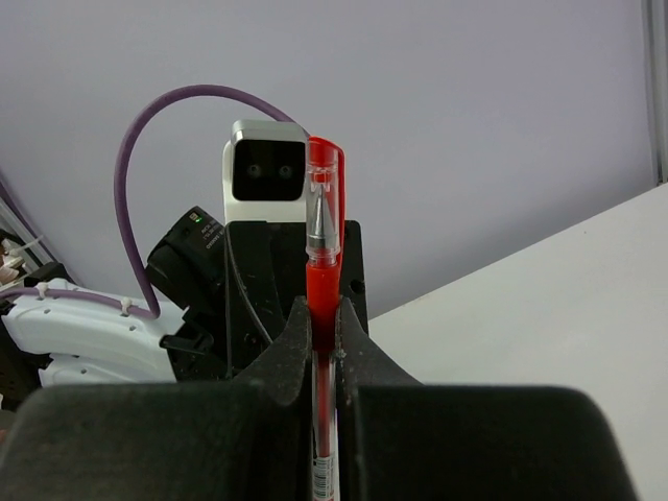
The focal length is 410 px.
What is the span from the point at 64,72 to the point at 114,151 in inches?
4.50

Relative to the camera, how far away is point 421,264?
0.746 metres

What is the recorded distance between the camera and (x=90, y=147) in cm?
58.3

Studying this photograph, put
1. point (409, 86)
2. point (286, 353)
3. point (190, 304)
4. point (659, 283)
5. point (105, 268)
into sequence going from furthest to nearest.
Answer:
1. point (105, 268)
2. point (409, 86)
3. point (659, 283)
4. point (190, 304)
5. point (286, 353)

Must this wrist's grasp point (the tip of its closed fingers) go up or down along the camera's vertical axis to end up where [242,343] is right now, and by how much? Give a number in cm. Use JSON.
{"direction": "down", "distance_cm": 2.6}

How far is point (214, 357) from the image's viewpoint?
309 millimetres

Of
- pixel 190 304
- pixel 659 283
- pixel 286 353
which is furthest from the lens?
pixel 659 283

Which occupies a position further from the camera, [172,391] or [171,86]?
[171,86]

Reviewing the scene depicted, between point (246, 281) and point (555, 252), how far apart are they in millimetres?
608

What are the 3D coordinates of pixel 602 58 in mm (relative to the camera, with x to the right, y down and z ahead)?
(430, -306, 642)

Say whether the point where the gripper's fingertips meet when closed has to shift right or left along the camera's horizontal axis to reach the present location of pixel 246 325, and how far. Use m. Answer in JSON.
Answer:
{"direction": "left", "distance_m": 0.041}

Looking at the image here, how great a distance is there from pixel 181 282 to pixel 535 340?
450 millimetres

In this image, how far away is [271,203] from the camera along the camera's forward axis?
0.233 m

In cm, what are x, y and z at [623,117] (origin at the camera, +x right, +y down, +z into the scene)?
(49.5, -22.8, 68.6)

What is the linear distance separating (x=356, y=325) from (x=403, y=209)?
1.976ft

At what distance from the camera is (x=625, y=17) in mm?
620

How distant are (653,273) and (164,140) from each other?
27.59 inches

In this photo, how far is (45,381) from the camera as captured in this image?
407 millimetres

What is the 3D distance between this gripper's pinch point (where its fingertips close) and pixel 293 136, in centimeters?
11.4

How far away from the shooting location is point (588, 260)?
606mm

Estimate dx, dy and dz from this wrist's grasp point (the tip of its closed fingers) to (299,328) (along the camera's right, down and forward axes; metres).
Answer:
(-0.007, 0.000, -0.038)

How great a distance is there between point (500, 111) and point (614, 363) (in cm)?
40.8

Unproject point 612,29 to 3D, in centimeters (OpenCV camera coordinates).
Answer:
(43.3, -34.3, 62.5)

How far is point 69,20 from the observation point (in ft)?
1.697

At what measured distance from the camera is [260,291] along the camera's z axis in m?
0.198

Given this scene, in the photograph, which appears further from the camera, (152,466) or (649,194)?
(649,194)

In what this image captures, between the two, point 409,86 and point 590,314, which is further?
point 409,86
